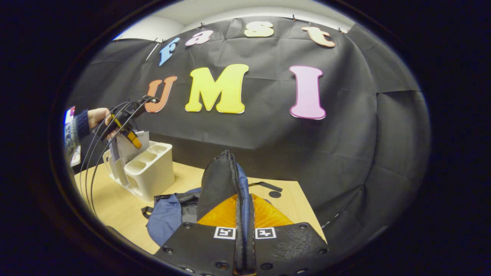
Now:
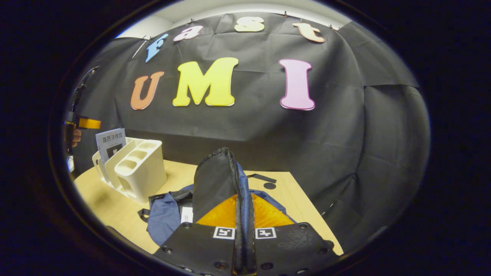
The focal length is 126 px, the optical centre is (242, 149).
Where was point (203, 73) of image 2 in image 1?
[214, 80]
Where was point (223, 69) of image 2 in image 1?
[234, 76]
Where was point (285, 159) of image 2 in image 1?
[294, 168]
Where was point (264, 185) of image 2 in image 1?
[269, 193]
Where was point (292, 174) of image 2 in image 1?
[299, 184]
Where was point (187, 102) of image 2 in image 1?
[198, 108]
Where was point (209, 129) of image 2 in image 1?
[219, 135]
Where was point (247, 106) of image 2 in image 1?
[257, 114]
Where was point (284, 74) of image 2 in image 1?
[294, 82]
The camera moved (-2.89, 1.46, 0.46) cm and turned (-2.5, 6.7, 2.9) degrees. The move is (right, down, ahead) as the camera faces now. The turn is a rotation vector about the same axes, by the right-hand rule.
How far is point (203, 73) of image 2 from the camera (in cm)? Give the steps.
Same point in image 1: (214, 80)
Lens distortion: too large to triangulate
Depth ≈ 51.8 cm
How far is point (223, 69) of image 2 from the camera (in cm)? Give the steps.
Same point in image 1: (234, 76)
Lens distortion: too large to triangulate
Depth ≈ 49.9 cm
